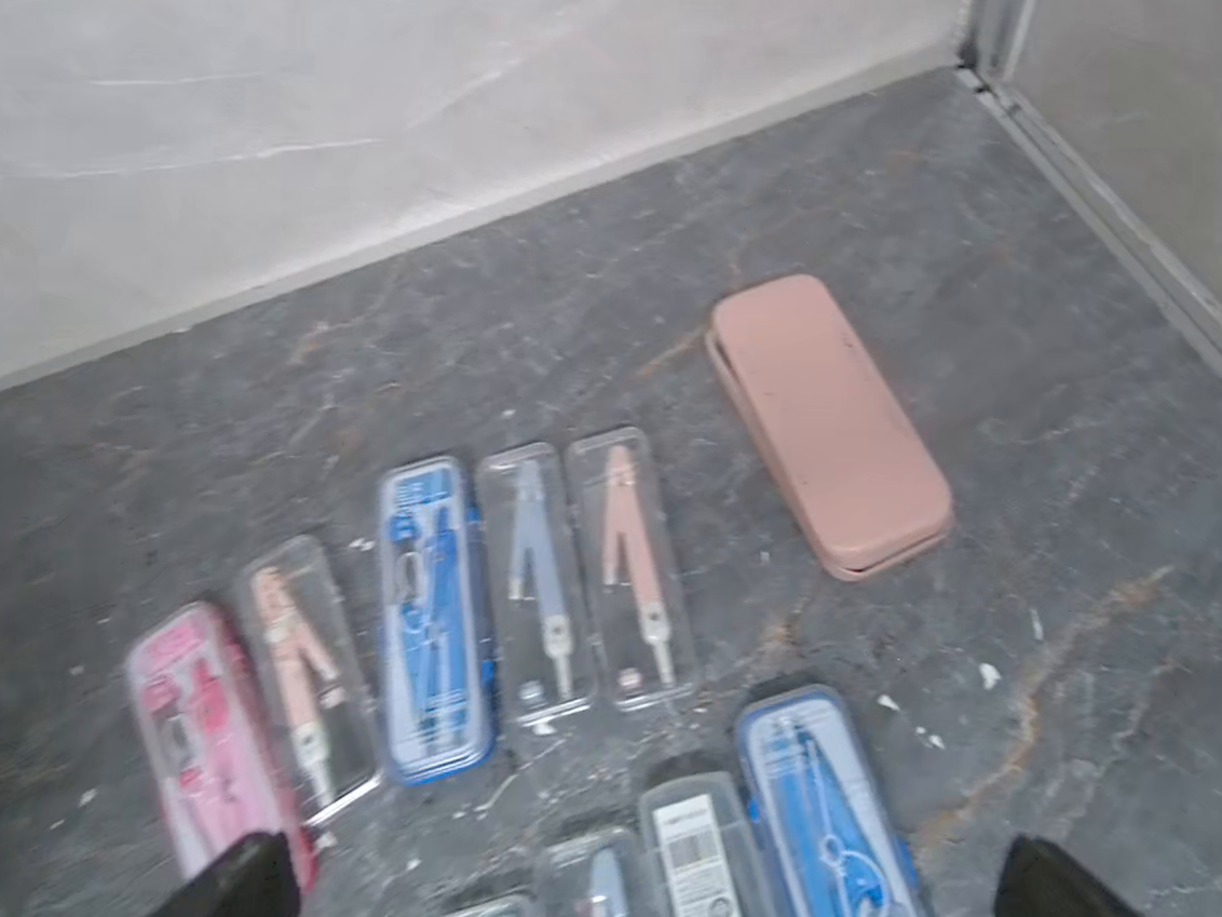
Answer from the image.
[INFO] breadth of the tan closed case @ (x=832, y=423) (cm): 7.6
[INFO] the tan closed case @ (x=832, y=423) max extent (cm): 17.4
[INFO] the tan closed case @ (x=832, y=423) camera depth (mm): 382
